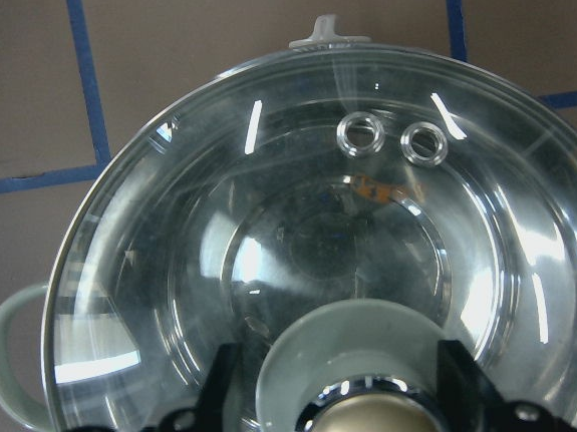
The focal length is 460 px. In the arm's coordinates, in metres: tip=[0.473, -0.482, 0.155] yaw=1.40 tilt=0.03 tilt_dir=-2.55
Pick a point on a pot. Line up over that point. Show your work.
Pot: at (337, 186)
Spot straight below the gripper: (338, 362)
Offset right in the image ≈ 0.005 m
Offset up in the image ≈ 0.055 m
Image right, in the arm's axes = (cos(yaw), sin(yaw)) = (cos(1.40), sin(1.40)) = (0.170, 0.985)
Image up, in the arm's axes = (-sin(yaw), cos(yaw)) = (-0.985, 0.170)
Move = offset right · image right + offset up · image up = 0.005 · (0.170, 0.985) + 0.055 · (-0.985, 0.170) = (-0.053, 0.014) m
New position = tip + move = (0.473, -0.482) + (-0.053, 0.014) = (0.420, -0.468) m
Length of the move = √((-0.053)² + 0.014²) = 0.055 m
Lined up already (within 0.02 m)? 0.055 ≥ 0.02, so no
